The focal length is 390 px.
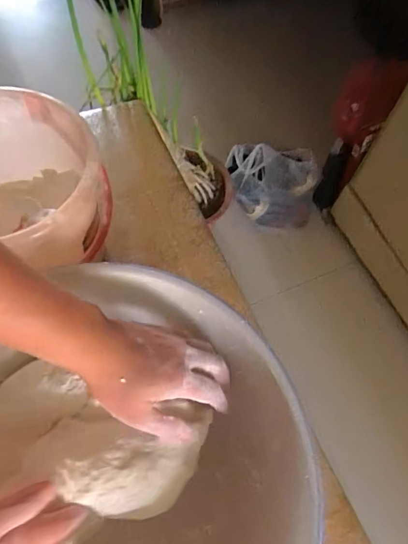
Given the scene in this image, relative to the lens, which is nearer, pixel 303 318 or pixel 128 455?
pixel 128 455

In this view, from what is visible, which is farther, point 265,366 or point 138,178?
point 138,178

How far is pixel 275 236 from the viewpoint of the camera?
1.134 metres

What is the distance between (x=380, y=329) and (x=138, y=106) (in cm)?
92.9

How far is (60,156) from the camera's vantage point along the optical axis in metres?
0.496

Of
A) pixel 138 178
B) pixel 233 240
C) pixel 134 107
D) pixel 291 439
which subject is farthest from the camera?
pixel 233 240

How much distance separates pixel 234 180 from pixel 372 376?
2.233ft

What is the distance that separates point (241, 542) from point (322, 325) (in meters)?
0.818

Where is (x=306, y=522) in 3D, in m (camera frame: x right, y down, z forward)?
(0.083, 0.203, 0.314)

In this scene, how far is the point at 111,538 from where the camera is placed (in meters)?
0.432

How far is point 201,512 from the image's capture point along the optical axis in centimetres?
41.7

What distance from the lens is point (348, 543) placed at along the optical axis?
420 mm

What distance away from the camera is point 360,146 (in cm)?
97.6

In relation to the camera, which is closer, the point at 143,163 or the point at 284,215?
the point at 143,163

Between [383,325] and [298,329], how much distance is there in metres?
0.278

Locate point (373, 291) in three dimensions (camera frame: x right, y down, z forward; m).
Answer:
(0.529, 0.059, 1.203)

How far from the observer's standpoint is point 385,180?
3.473ft

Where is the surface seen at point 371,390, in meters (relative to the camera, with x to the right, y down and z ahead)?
(0.473, 0.335, 1.092)

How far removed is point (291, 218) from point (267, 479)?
879 millimetres

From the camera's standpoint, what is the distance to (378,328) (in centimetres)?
116.2

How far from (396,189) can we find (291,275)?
36.6 centimetres

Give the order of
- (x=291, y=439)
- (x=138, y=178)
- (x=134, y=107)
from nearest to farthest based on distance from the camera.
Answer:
(x=291, y=439) → (x=138, y=178) → (x=134, y=107)

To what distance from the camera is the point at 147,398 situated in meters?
0.323
